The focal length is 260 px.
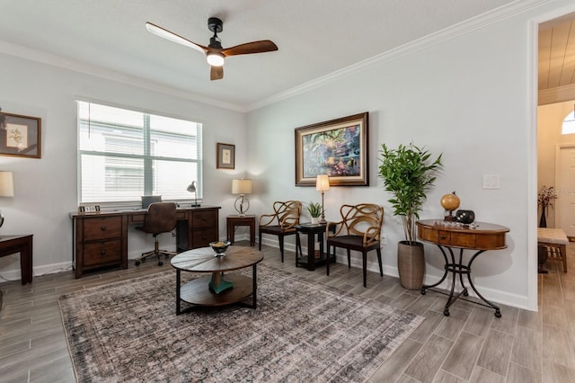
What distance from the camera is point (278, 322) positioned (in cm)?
219

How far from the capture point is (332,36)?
9.69ft

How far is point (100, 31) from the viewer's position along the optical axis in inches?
112

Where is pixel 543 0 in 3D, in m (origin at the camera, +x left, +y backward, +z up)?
(-2.32, -2.33, 1.73)

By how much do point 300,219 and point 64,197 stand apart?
138 inches

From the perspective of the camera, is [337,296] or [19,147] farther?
[19,147]

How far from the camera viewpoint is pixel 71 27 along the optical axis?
2.78 metres

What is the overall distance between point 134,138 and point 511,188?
508 cm

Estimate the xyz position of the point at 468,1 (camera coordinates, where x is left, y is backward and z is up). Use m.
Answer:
(-1.69, -2.39, 1.78)

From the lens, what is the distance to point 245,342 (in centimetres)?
190

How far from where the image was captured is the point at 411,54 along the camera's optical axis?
10.4 feet

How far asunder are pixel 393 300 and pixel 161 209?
3288 millimetres

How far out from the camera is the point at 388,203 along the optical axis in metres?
3.38

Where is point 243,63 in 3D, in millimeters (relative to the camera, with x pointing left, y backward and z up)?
(612, -3596, 1798)

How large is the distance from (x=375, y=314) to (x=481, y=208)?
158 cm

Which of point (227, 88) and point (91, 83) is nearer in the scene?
point (91, 83)

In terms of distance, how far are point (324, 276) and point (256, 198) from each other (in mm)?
2605

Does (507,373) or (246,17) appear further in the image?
(246,17)

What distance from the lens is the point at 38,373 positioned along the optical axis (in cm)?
160

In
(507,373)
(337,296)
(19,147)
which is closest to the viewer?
(507,373)

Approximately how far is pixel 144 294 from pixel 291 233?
2188 mm

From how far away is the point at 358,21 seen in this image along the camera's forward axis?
8.80 feet

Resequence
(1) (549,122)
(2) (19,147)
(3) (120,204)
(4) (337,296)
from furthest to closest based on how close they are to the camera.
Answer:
(1) (549,122) > (3) (120,204) > (2) (19,147) > (4) (337,296)
